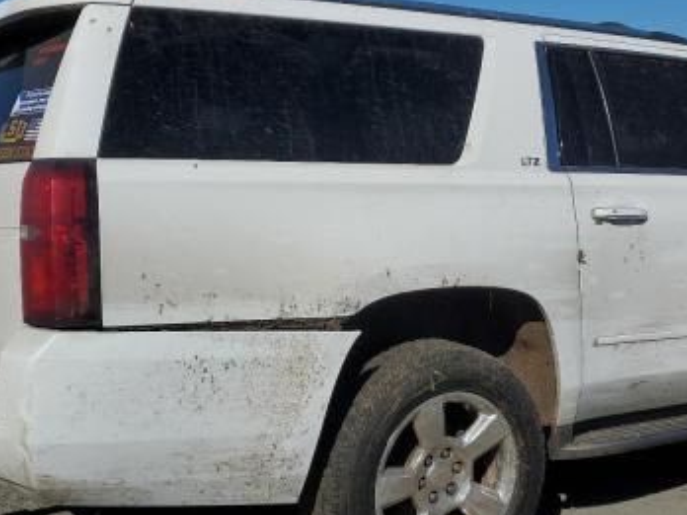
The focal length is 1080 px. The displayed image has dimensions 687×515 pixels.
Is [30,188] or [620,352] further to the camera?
[620,352]

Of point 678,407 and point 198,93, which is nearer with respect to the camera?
point 198,93

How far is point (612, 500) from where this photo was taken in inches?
178

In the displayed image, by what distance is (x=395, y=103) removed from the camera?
3565mm

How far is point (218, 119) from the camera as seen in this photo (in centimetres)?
322

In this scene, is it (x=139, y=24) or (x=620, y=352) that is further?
(x=620, y=352)

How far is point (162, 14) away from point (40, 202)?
0.68m

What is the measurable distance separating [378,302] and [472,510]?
820 mm

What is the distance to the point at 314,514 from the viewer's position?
3.33 metres

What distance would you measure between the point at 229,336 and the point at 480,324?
1.10 meters

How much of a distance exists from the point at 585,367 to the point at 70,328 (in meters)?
1.78

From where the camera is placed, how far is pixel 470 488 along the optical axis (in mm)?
3570

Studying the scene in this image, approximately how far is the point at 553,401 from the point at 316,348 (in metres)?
1.03

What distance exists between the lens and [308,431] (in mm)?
3188

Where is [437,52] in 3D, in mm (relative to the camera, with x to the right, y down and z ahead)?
(323, -705, 3716)

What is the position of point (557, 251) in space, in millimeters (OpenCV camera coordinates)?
(734, -21, 3656)

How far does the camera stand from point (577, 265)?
12.1 ft

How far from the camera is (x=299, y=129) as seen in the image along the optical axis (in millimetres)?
3336

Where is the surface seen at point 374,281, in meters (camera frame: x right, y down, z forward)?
(0.09, 0.07, 3.28)

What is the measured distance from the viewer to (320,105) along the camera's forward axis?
3408 millimetres

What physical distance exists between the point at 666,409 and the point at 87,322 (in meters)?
2.32
